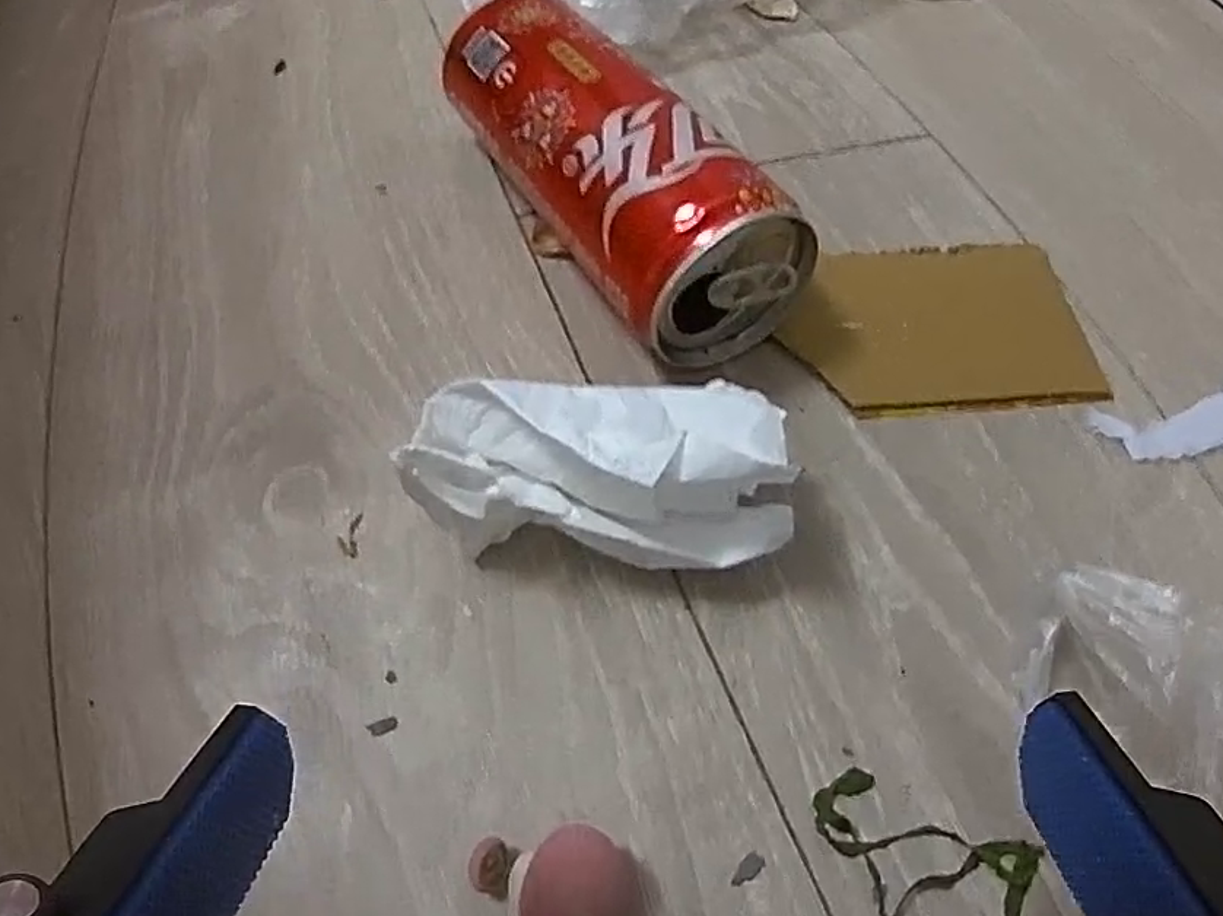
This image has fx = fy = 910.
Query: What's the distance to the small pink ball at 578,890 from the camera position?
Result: About 17.2 centimeters
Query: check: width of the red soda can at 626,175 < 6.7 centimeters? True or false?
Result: True
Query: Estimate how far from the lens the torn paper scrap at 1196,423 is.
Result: About 25.1 centimeters
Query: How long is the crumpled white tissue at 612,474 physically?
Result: About 8.7 centimeters
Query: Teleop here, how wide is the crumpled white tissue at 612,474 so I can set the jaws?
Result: About 3.8 centimeters
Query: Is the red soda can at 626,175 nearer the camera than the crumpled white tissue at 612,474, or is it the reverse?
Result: The crumpled white tissue
